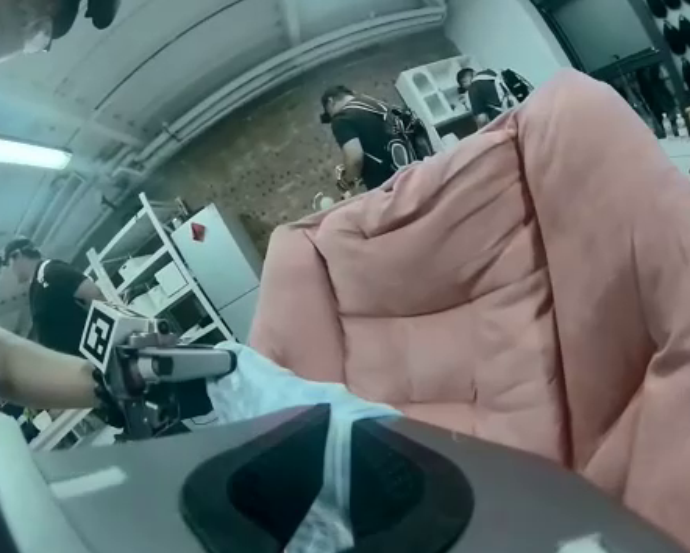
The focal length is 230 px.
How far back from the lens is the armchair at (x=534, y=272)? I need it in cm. I'd estimate 24.2 centimetres.
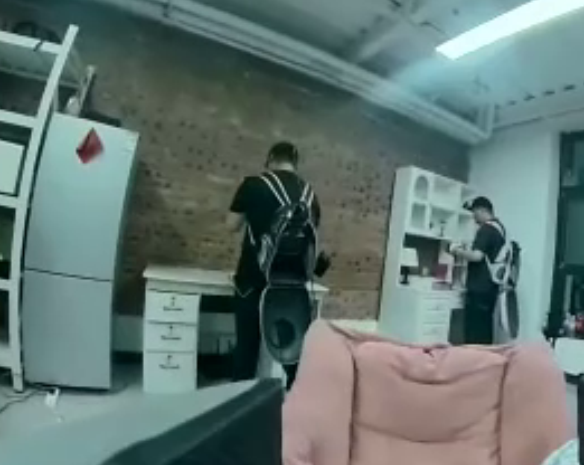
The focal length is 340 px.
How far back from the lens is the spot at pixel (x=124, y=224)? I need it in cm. I'd estimate 220.4 centimetres.
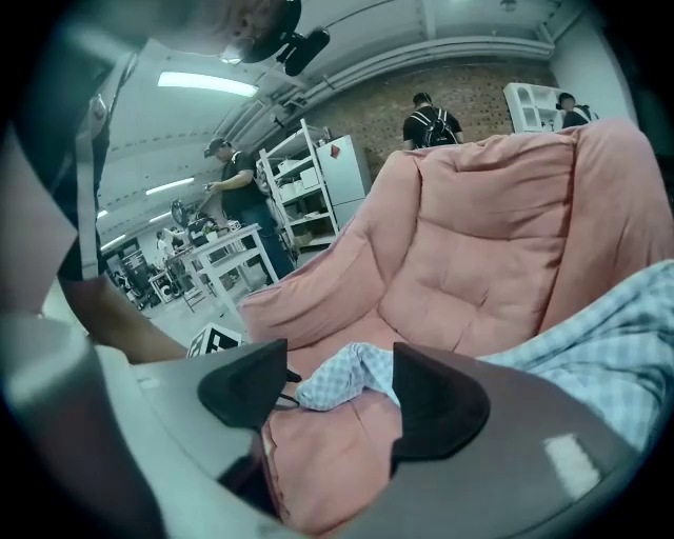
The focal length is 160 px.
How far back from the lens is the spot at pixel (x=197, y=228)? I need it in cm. I'd estimate 104.1 centimetres.
